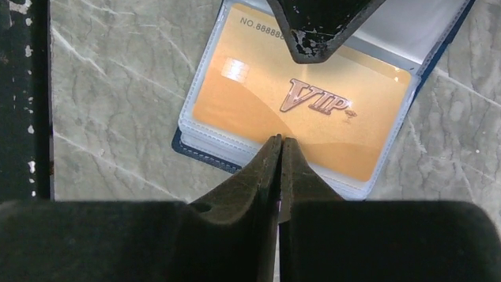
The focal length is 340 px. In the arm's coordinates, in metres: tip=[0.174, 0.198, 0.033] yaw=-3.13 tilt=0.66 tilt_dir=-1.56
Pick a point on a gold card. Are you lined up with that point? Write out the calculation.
Gold card: pixel (270, 92)
Spot straight below the gripper: (283, 127)
Error right in the picture ≈ -0.005 m
Error up in the picture ≈ 0.022 m
Picture right, in the arm's axes = (cos(yaw), sin(yaw)) = (cos(-3.13), sin(-3.13)) = (-1.000, -0.012)
Picture up, in the arm's axes = (-sin(yaw), cos(yaw)) = (0.012, -1.000)
Move = error right × picture right + error up × picture up = -0.005 × (-1.000, -0.012) + 0.022 × (0.012, -1.000) = (0.005, -0.022) m
Goal = tip + move = (0.174, 0.198) + (0.005, -0.022) = (0.179, 0.176) m
Distance to move = √(0.005² + (-0.022)²) = 0.023 m
Lined up (within 0.02 m)? 0.023 ≥ 0.02, so no
